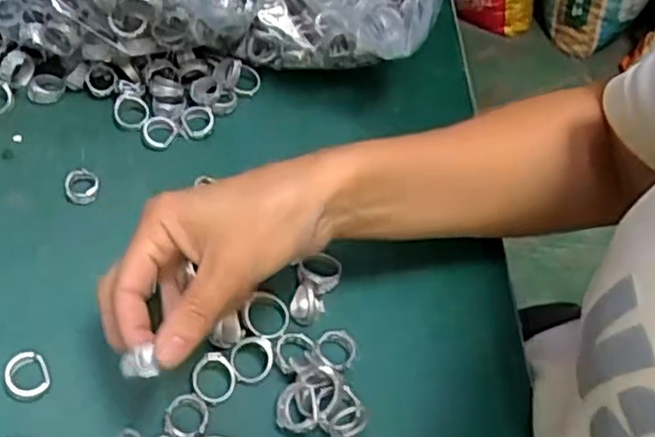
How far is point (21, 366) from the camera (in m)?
0.353
